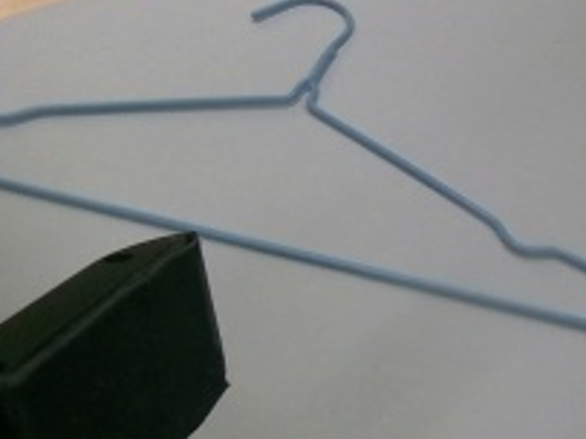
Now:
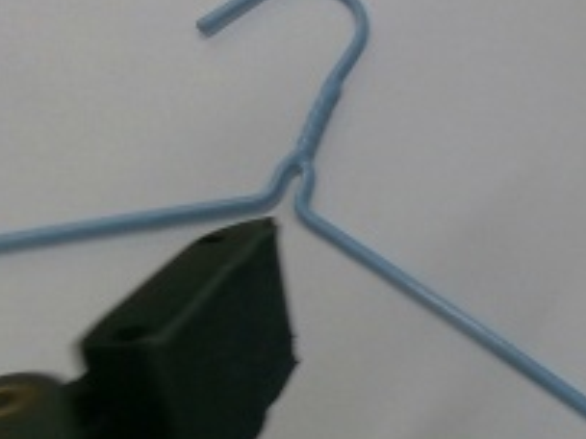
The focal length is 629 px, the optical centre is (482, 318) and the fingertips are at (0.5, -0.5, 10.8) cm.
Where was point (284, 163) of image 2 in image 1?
[301, 82]
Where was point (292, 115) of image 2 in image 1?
[307, 61]
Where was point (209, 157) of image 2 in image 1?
[256, 77]
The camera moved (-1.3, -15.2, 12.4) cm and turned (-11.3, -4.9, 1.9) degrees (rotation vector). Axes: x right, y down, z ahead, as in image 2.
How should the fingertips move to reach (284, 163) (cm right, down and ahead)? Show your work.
Same point in image 1: (301, 82)
Lens distortion: small
With the camera's turn undone = (301, 82) rotated by (11.3, 4.9, -1.9) degrees = (333, -59)
Disparity in y = -59 − 163 = -222 px
Pixels from centre = -59 − 318 = -377 px
Depth = (focal length × move down − pixels from centre × move ahead) ÷ disparity = (629 × (-15.2) − (-377) × 12.4) ÷ (-222) = (-9560.8 − (-4674.8)) ÷ (-222) = -4886 ÷ (-222) = 22.0 cm
Right of the camera = (x − centre x) × depth ÷ focal length = (284 − 482) × 22.0 ÷ 629 = -6.9 cm
Down from the camera = (y − centre y) × depth ÷ focal length = (163 − 318) × 22.0 ÷ 629 = -5.4 cm
Offset = (right, down, depth) − fingertips = (-6.9, -5.4, 22.0) − (0.5, -0.5, 10.8) = (-7.4, -4.9, 11.2) cm
Between the fingers? no
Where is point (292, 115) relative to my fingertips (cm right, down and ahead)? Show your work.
Same point in image 1: (307, 61)
Lens distortion: small
With the camera's turn undone = (307, 61) rotated by (11.3, 4.9, -1.9) degrees = (337, -85)
Disparity in y = -85 − 115 = -200 px
Pixels from centre = -85 − 318 = -403 px
Depth = (focal length × move down − pixels from centre × move ahead) ÷ disparity = (629 × (-15.2) − (-403) × 12.4) ÷ (-200) = (-9560.8 − (-4997.2)) ÷ (-200) = -4563.6 ÷ (-200) = 22.8 cm
Right of the camera = (x − centre x) × depth ÷ focal length = (292 − 482) × 22.8 ÷ 629 = -6.9 cm
Down from the camera = (y − centre y) × depth ÷ focal length = (115 − 318) × 22.8 ÷ 629 = -7.4 cm
Offset = (right, down, depth) − fingertips = (-6.9, -7.4, 22.8) − (0.5, -0.5, 10.8) = (-7.4, -6.9, 12.0) cm
Between the fingers? no
